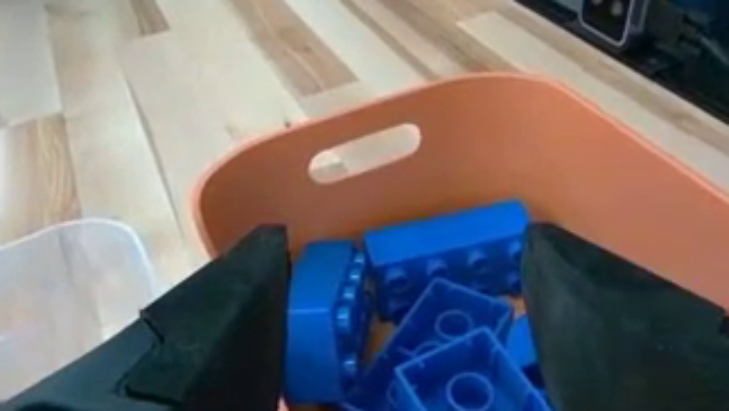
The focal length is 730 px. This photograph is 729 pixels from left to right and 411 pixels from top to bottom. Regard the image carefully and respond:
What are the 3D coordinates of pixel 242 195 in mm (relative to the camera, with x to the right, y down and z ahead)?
(-44, -4, 260)

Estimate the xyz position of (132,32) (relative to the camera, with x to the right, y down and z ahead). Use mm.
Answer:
(-177, -131, 539)

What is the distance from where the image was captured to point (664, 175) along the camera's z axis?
24.0 centimetres

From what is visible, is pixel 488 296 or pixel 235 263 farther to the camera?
pixel 488 296

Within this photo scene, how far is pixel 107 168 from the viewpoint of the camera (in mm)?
399

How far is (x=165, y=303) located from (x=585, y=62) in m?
0.41

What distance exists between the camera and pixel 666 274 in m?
0.25

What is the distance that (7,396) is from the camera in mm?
275

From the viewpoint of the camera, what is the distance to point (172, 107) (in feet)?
1.46

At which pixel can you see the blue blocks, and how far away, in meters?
[454, 375], 0.222 meters

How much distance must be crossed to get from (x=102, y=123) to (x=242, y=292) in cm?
39.2

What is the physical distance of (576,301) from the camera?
8.9 cm

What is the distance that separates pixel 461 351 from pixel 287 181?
3.44 inches

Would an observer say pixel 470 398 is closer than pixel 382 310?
Yes

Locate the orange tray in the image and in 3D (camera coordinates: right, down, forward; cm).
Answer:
[513, 127], at (5.8, -3.1, 28.9)

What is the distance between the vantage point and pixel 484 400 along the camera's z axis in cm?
22.5

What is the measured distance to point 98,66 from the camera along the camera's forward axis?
0.50 meters

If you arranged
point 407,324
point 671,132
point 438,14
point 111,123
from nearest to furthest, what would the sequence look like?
point 407,324 < point 671,132 < point 111,123 < point 438,14

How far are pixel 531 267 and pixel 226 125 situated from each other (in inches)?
13.40
